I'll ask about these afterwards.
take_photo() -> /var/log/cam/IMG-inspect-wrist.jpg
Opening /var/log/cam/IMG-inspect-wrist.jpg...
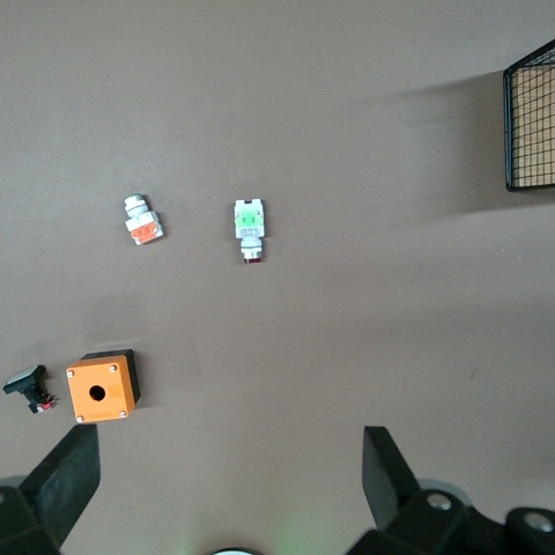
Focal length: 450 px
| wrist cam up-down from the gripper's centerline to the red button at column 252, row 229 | up: 9.4 cm |
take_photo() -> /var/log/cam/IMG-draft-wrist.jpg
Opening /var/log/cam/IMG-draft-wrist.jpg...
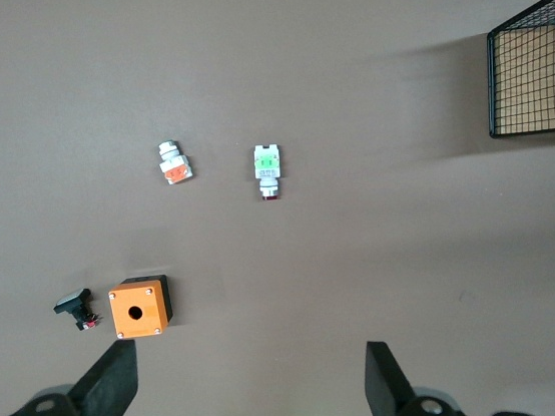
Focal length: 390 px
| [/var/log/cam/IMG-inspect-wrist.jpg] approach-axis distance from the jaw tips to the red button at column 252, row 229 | 43.1 cm |
